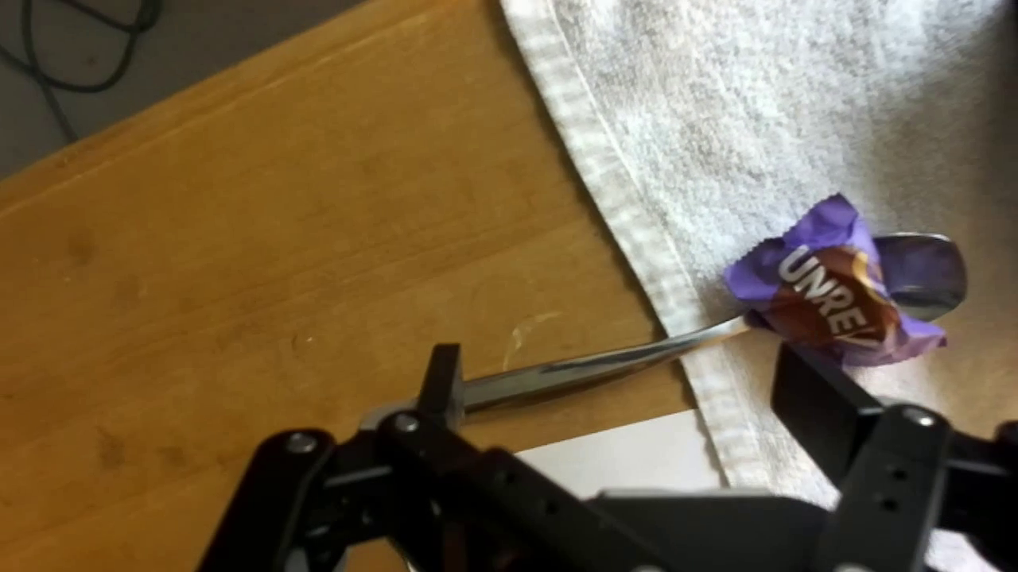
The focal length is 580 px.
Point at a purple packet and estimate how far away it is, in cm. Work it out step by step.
Pixel: (807, 279)
Endpoints: (782, 235), (875, 364)
Apparent span = √((875 - 782)² + (364 - 235)²) = 159 px
True span ≈ 5.3 cm
Distance from the camera = focal length · true span / apparent span = 580 · 5.3 / 159 = 19.3 cm
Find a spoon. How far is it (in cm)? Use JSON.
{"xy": [924, 279], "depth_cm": 19.6}
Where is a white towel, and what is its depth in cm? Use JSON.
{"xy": [740, 108], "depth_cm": 19.9}
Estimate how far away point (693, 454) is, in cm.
23.2
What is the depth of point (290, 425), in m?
0.24
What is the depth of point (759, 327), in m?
0.21
